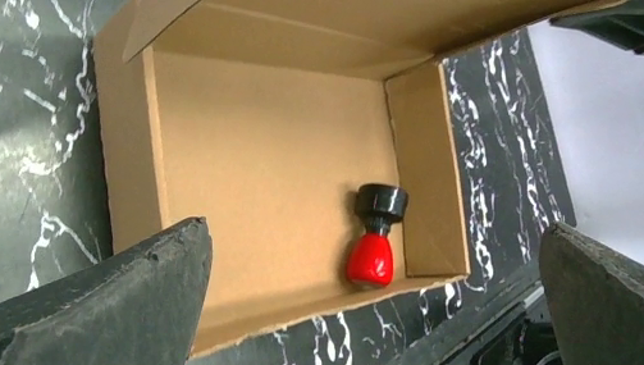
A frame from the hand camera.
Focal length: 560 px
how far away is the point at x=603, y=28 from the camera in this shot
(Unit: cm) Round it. 37 centimeters
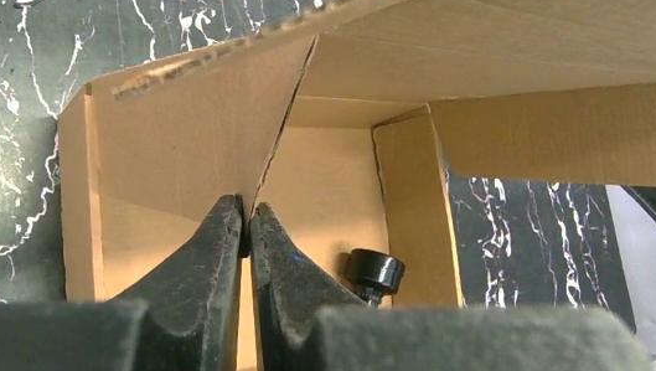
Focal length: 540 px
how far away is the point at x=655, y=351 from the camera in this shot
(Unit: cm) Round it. 73 centimeters
